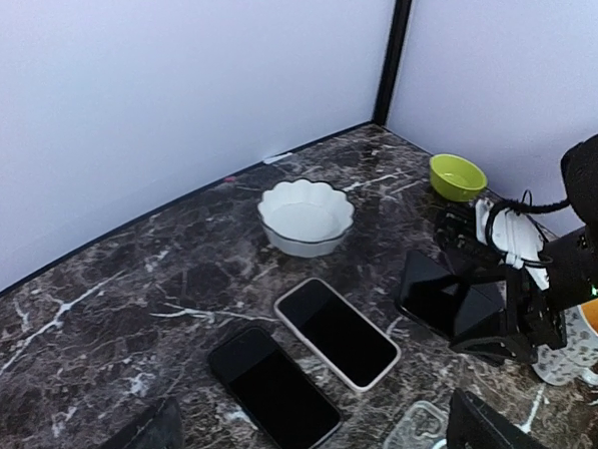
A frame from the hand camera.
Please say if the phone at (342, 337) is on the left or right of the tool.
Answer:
Hmm, right.
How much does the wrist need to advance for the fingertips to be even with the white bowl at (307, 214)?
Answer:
43.0 centimetres in the pointing direction.
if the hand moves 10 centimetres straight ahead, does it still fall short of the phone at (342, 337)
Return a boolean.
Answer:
true
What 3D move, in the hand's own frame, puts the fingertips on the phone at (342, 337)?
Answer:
Move 3.5 centimetres to the right, 17.4 centimetres down and 24.0 centimetres forward.
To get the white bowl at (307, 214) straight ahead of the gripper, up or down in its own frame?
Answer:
You'd move down.
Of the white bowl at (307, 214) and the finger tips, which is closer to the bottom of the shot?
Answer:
The finger tips are nearer the bottom of the shot than the white bowl at (307, 214).
